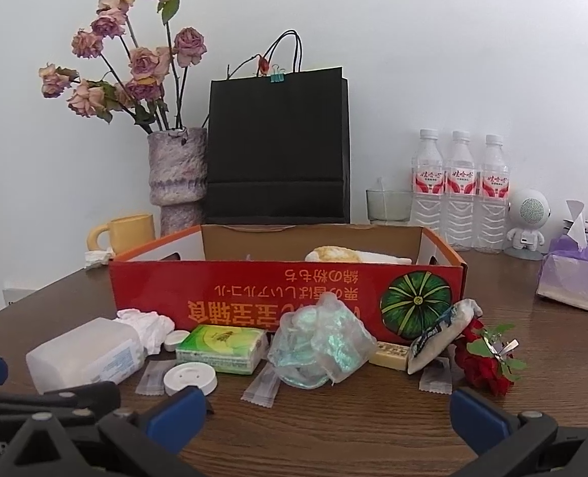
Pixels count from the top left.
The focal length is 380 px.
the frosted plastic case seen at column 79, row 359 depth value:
234 millimeters
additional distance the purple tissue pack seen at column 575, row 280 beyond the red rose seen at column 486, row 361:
143 millimeters
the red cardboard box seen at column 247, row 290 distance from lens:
318 millimeters
